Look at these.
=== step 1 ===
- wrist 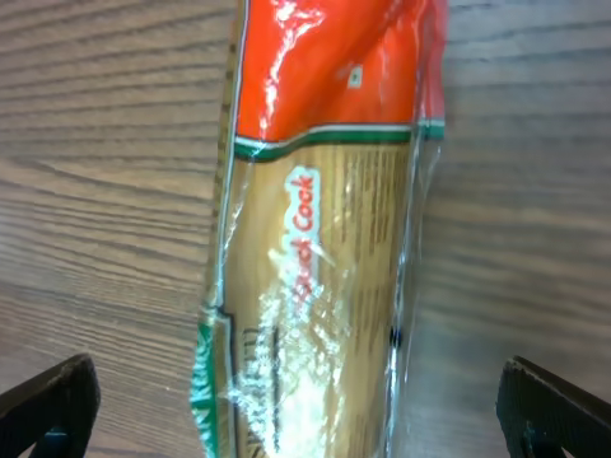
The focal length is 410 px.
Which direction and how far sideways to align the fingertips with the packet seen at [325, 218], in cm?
Right by 0.8 cm
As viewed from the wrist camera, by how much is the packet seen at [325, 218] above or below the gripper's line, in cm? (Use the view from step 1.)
Up by 2.8 cm
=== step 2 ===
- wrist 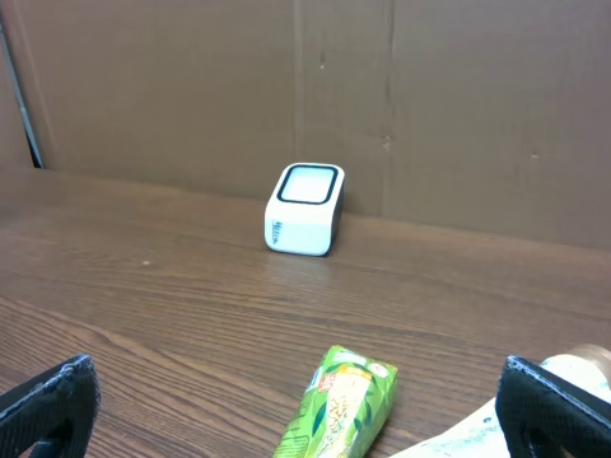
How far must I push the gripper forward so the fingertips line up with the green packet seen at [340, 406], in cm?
12.3 cm
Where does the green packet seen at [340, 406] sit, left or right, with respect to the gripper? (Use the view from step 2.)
Right
